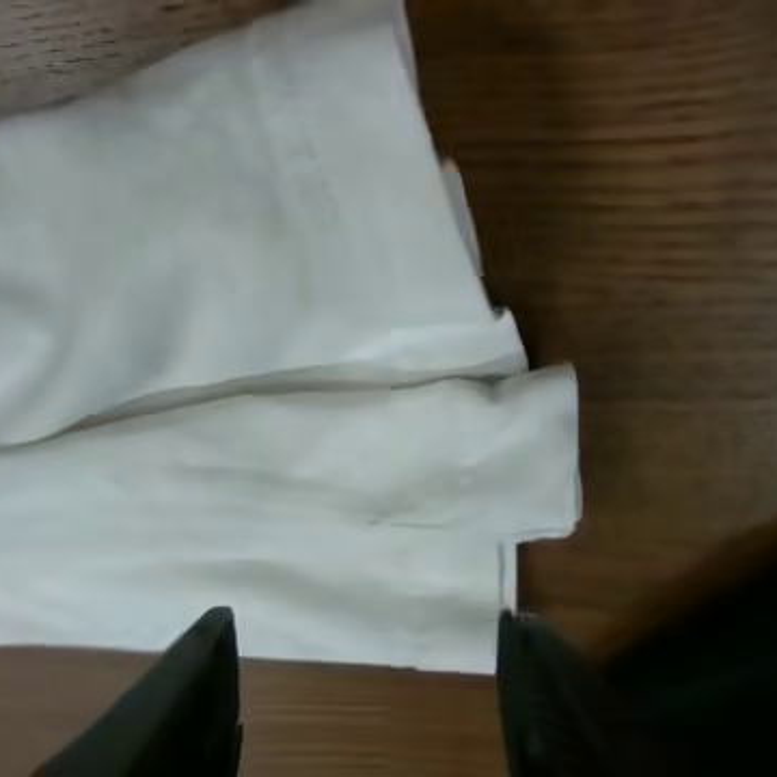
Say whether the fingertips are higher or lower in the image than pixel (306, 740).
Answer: Higher.
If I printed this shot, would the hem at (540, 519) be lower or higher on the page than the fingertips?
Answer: Higher.
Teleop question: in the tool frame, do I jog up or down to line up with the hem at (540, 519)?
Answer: Down.
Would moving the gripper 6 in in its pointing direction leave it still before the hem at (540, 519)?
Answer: No.
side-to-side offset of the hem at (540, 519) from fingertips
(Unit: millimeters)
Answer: Right: 37 mm.
